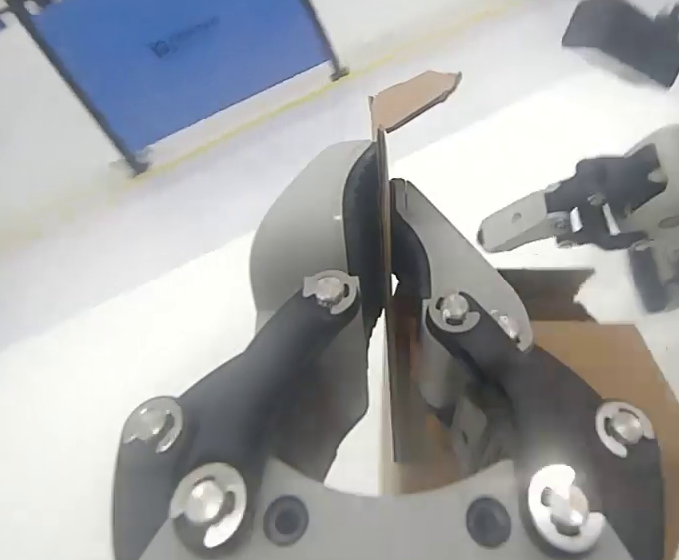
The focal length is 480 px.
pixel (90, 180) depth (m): 3.39
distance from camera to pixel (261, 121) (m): 3.14
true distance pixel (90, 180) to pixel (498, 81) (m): 2.80
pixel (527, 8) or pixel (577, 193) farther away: pixel (527, 8)
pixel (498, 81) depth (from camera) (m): 2.18
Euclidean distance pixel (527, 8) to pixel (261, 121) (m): 1.89
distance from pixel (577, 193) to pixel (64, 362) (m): 0.62
